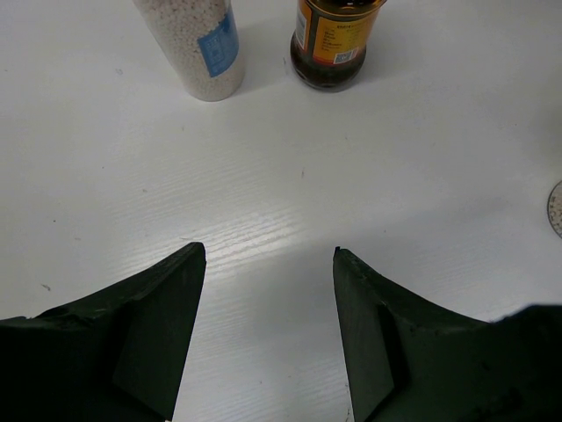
Give the lateral move that would center the gripper on the white grey-capped jar at pixel x=194, y=31.
=> Left: 5.0 cm
Quick check: fingertips to the white grey-capped jar at pixel x=194, y=31, along the approach axis, how far?
=> 14.6 cm
